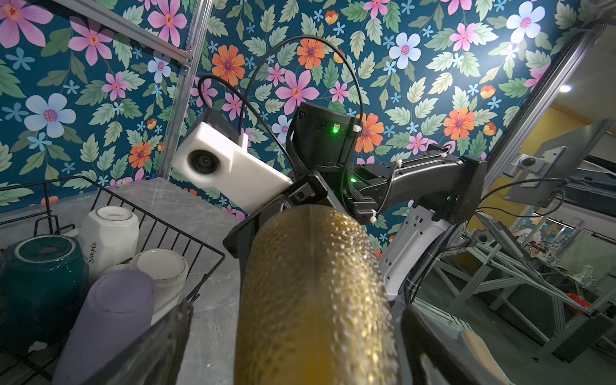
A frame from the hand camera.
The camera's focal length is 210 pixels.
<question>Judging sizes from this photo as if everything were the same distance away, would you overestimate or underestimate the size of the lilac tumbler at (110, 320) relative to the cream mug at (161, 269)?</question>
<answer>overestimate</answer>
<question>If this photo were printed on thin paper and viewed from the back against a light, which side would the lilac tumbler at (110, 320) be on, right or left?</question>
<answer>right</answer>
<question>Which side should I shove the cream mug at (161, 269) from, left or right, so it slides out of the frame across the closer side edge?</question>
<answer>right</answer>
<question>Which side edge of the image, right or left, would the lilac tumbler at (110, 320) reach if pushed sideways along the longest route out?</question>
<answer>right</answer>
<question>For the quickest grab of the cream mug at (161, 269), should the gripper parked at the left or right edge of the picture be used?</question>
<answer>left</answer>
